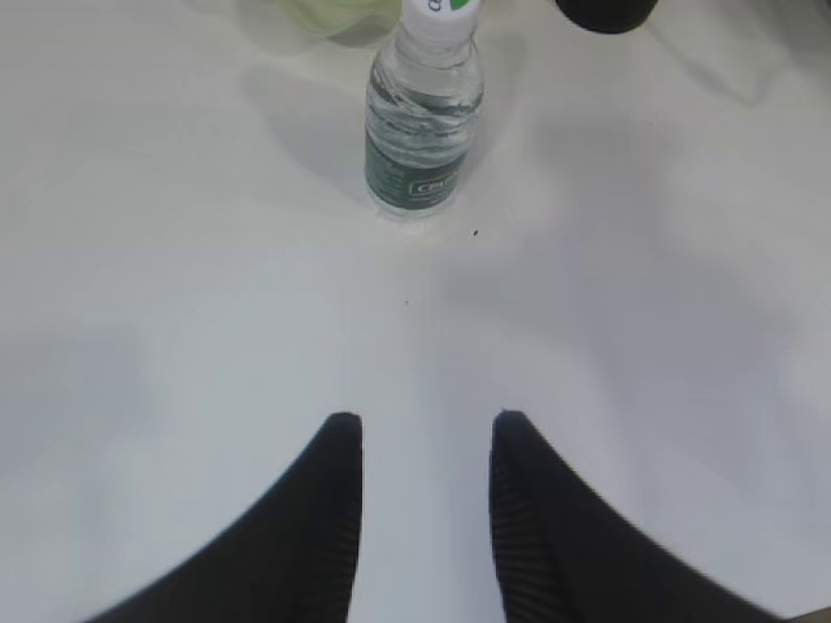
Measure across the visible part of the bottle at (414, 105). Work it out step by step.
Real size ≈ 5.7 cm
Endpoints: (366, 105), (479, 105)
Apparent size = 479 - 366 = 113 px
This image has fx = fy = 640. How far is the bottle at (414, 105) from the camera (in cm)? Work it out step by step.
Distance from the camera = focal length × real size / apparent size = 640 × 5.7 / 113 = 32.3 cm
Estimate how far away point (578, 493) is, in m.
0.089
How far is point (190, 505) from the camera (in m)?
0.357
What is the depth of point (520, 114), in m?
0.449
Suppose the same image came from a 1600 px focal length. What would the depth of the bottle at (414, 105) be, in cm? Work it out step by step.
Distance from the camera = focal length × real size / apparent size = 1600 × 5.7 / 113 = 80.7 cm
